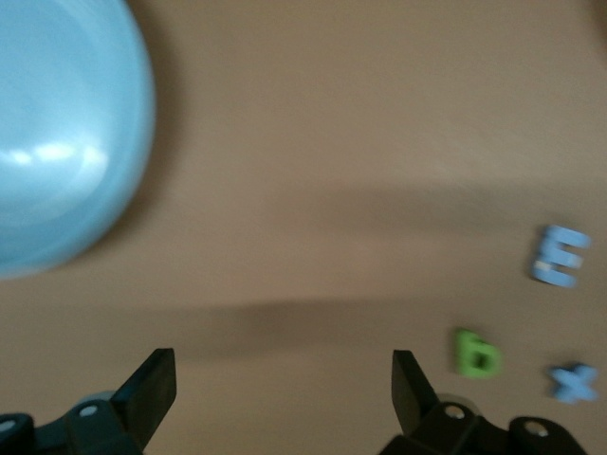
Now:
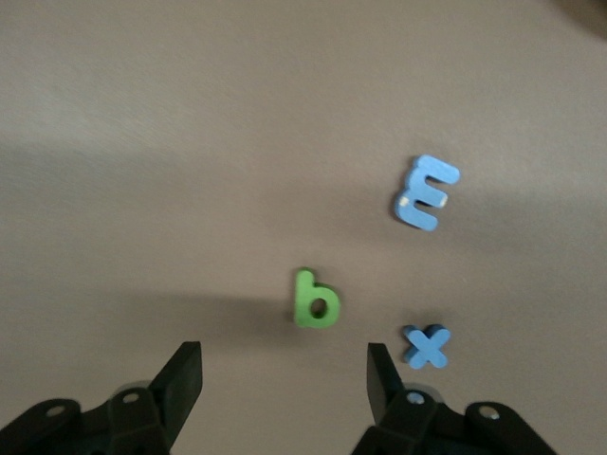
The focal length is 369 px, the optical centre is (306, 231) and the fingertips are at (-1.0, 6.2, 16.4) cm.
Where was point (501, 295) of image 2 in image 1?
out of view
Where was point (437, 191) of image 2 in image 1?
[569, 253]
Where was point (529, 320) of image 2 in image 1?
out of view
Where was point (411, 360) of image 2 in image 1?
[557, 395]
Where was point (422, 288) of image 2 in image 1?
[564, 334]
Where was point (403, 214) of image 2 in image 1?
[541, 275]
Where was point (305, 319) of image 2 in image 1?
[469, 370]
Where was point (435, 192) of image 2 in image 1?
[567, 255]
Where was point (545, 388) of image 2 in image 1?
out of view
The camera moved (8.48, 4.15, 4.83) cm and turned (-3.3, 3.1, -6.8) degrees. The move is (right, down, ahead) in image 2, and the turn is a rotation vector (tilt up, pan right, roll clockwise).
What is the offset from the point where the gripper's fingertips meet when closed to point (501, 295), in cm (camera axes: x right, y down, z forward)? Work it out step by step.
In image 1: out of view, so can't triangulate
Depth ≈ 21.4 cm
Right of the camera = (x − centre x) × depth / focal length = (501 − 306) × 21.4 / 369 = 11.3 cm
Down from the camera = (y − centre y) × depth / focal length = (295 − 231) × 21.4 / 369 = 3.7 cm
Offset = (right, down, depth) − fingertips = (11.3, 3.7, 21.4) − (-1.0, 6.2, 16.4) = (12.3, -2.5, 5.0) cm
If I closed now, would that point be between the fingertips? no
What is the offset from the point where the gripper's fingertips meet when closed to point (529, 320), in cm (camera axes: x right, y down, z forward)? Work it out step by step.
In image 1: out of view, so can't triangulate
Depth ≈ 21.8 cm
Right of the camera = (x − centre x) × depth / focal length = (529 − 306) × 21.8 / 369 = 13.2 cm
Down from the camera = (y − centre y) × depth / focal length = (320 − 231) × 21.8 / 369 = 5.3 cm
Offset = (right, down, depth) − fingertips = (13.2, 5.3, 21.8) − (-1.0, 6.2, 16.4) = (14.2, -0.9, 5.4) cm
If I closed now, would that point be between the fingertips? no
